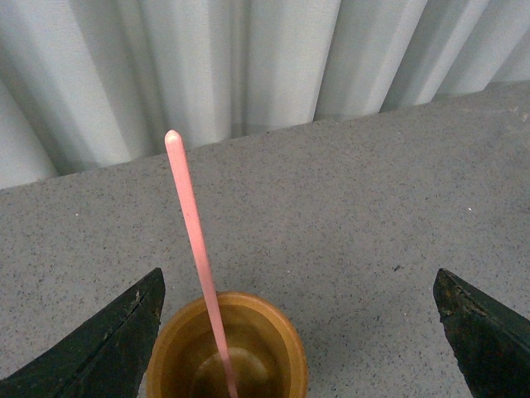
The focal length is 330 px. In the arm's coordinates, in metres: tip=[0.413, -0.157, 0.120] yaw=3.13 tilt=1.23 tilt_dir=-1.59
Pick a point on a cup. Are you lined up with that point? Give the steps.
Cup: pixel (195, 379)
Going straight down, the gripper lands at: (269, 384)
Gap right in the image ≈ -0.047 m
Gap up in the image ≈ 0.000 m
Image right, in the arm's axes = (cos(yaw), sin(yaw)) = (cos(3.13), sin(3.13)) = (-1.000, 0.012)
Image up, in the arm's axes = (-sin(yaw), cos(yaw)) = (-0.012, -1.000)
Move = gap right * image right + gap up * image up = -0.047 * (-1.000, 0.012) + 0.000 * (-0.012, -1.000) = (0.047, -0.001) m
New position = tip + move = (0.413, -0.157) + (0.047, -0.001) = (0.460, -0.158) m
Distance to move = sqrt(0.047^2 + (-0.001)^2) = 0.047 m
Lined up (within 0.02 m)? 0.047 >= 0.02, so no
